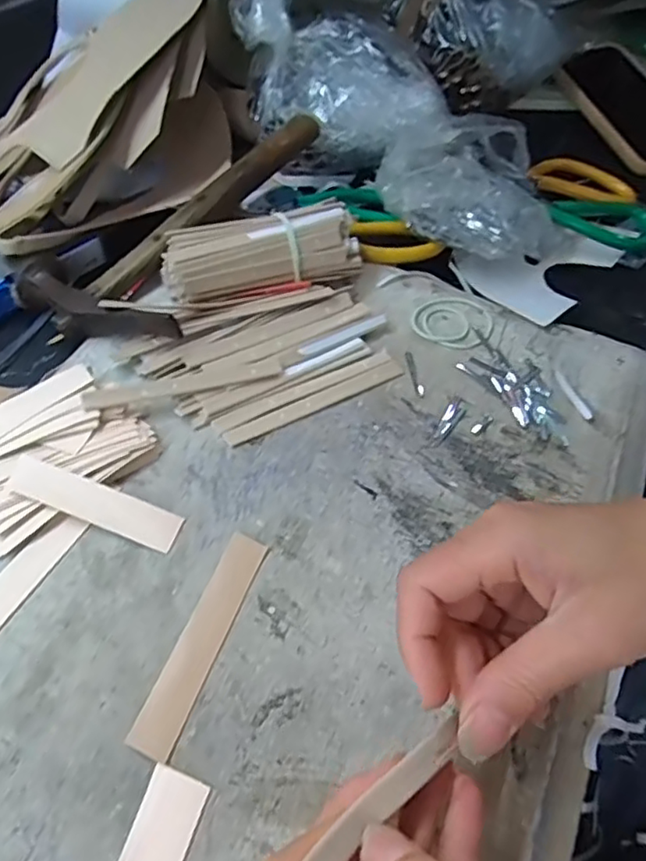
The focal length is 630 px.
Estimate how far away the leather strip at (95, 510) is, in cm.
30.3
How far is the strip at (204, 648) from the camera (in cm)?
27.1
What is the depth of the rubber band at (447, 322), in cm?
38.7
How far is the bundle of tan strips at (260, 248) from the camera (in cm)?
38.2
